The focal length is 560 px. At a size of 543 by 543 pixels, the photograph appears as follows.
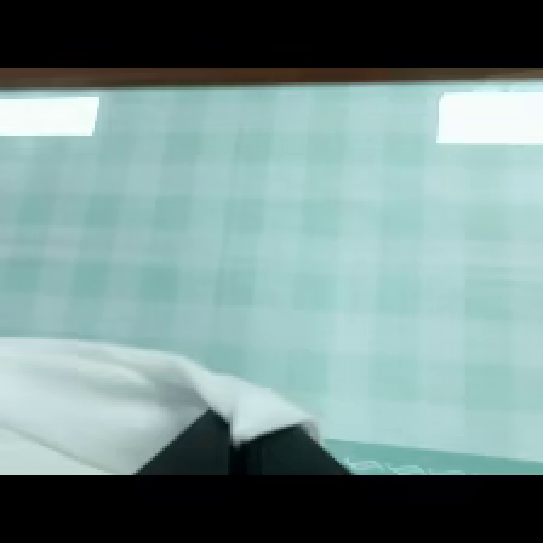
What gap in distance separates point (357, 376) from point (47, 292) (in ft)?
1.09

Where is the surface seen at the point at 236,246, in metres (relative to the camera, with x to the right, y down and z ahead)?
(0.001, -0.057, 0.567)

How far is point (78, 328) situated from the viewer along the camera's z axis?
57.2cm

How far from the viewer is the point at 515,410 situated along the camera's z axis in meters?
0.48

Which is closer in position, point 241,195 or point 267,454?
point 267,454

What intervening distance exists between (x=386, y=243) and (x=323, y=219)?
0.07 meters

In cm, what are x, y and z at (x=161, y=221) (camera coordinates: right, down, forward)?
(-7.9, -8.5, 58.9)

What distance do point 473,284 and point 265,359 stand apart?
20.5 centimetres

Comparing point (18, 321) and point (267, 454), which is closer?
point (267, 454)

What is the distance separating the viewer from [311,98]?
59.8 centimetres

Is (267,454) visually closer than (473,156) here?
Yes

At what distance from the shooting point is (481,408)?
48.2cm

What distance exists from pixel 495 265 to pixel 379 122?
0.613 ft

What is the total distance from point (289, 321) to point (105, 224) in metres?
0.23

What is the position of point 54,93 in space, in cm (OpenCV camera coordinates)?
(-21.4, -24.7, 65.9)

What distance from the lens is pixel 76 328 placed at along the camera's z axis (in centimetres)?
57.3

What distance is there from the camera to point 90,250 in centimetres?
59.6

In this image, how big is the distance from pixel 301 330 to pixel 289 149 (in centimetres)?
19.7

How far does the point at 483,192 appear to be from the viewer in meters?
0.53

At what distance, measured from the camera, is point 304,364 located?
521mm

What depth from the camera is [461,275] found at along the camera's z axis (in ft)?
1.70
